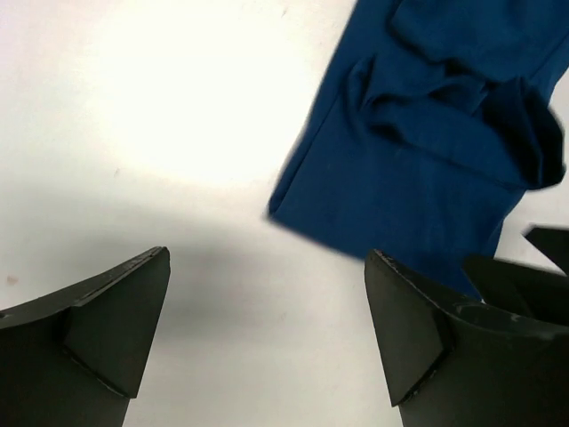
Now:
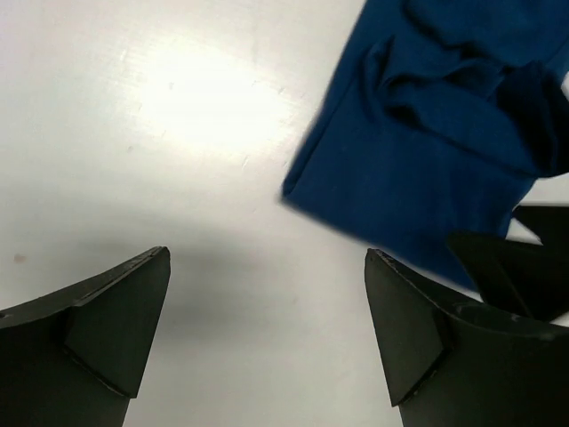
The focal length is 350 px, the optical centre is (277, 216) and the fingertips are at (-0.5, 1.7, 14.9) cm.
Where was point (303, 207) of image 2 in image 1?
[290, 225]
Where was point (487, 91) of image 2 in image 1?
[471, 107]
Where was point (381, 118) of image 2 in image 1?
[365, 136]
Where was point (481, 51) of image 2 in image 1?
[465, 67]
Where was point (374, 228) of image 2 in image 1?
[361, 244]
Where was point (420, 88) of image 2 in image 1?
[403, 106]
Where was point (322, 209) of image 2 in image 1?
[308, 226]
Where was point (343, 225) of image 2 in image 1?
[330, 242]
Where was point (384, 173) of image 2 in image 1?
[370, 190]
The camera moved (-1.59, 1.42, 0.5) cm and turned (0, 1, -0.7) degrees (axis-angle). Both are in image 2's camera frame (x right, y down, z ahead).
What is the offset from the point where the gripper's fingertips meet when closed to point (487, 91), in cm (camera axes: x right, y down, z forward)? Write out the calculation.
Same point in image 1: (471, 107)
Lens distortion: small
Corrected for the turn = (471, 107) rotated by (0, -1, 0.7) degrees = (464, 110)
Disparity in x = 464 - 487 = -23 px
Pixels from centre = 464 - 277 = 187 px
Depth = (focal length * move right - pixels from centre * move ahead) / disparity = (350 * (-1.59) - 187 * 0.5) / (-23) = (-556.5 - 93.5) / (-23) = -650 / (-23) = 28.3 cm
Right of the camera ~ 17.2 cm
Down from the camera ~ -10.3 cm
Offset = (right, down, depth) - fingertips = (17.2, -10.3, 28.3) - (-0.5, 1.7, 14.9) = (17.7, -12.0, 13.4) cm
Would the fingertips close on that exact spot? no
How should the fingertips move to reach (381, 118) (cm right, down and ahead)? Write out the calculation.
Same point in image 1: (365, 136)
Lens distortion: small
Corrected for the turn = (365, 136) rotated by (0, -1, 0.7) degrees = (359, 137)
Disparity in x = 359 - 381 = -22 px
Pixels from centre = 359 - 277 = 82 px
Depth = (focal length * move right - pixels from centre * move ahead) / disparity = (350 * (-1.59) - 82 * 0.5) / (-22) = (-556.5 - 41) / (-22) = -597.5 / (-22) = 27.2 cm
Right of the camera = (x - centre x) * depth / focal length = (381 - 277) * 27.2 / 350 = 8.1 cm
Down from the camera = (y - centre y) * depth / focal length = (118 - 216) * 27.2 / 350 = -7.6 cm
Offset = (right, down, depth) - fingertips = (8.1, -7.6, 27.2) - (-0.5, 1.7, 14.9) = (8.6, -9.3, 12.3) cm
Would the fingertips close on that exact spot? no
